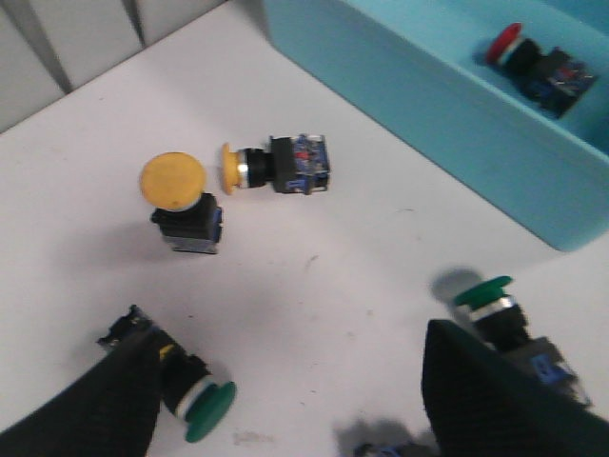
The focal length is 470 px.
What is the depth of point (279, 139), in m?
0.34
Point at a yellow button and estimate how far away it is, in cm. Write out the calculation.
Position in the image: (172, 180)
Edge pixels: (140, 181), (206, 181)
Size in pixels = 206 - 140 = 66 px
Actual size ~ 3.6 cm
Depth = focal length * actual size / size in pixels = 470 * 3.6 / 66 = 25.6 cm
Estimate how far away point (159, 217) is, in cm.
29.1
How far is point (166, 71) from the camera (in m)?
0.40
